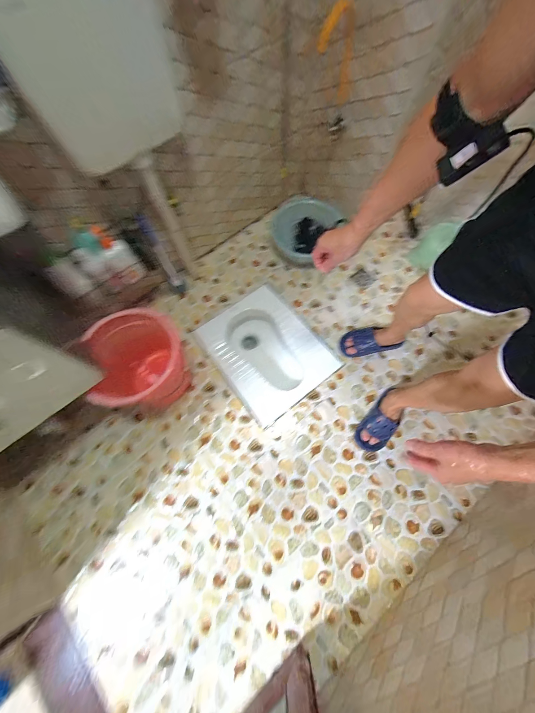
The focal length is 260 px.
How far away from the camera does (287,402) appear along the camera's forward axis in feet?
3.426

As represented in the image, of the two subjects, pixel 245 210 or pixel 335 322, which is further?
pixel 245 210

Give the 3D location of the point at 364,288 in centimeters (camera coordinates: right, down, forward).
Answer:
(44.3, -31.3, 120.1)

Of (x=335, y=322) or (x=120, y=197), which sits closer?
(x=120, y=197)

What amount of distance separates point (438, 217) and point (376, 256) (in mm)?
310

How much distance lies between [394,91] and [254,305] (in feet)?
2.723

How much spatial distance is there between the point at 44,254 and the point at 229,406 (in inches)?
31.38

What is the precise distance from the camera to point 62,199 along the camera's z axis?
78.4 cm

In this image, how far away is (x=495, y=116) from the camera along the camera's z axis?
0.305m

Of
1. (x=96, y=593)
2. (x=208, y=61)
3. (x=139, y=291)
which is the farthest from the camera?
(x=139, y=291)

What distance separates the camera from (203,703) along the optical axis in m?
0.761

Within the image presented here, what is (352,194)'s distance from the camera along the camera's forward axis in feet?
3.744

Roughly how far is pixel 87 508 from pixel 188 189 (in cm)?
124.3

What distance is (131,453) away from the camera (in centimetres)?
100.4

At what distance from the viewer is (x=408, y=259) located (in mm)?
1225

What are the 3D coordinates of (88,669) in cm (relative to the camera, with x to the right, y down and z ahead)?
(-54.8, 95.9, 80.4)

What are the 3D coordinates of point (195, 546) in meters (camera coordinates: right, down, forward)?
(-0.244, 0.651, 0.896)

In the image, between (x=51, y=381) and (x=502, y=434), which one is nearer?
(x=51, y=381)

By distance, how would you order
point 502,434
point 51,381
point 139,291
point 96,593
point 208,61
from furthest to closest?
point 139,291, point 502,434, point 96,593, point 208,61, point 51,381

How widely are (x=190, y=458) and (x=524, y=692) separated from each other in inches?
36.45

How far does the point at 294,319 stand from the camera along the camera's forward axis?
1159 mm

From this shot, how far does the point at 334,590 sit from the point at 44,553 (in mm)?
979

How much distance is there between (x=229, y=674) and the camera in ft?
2.542
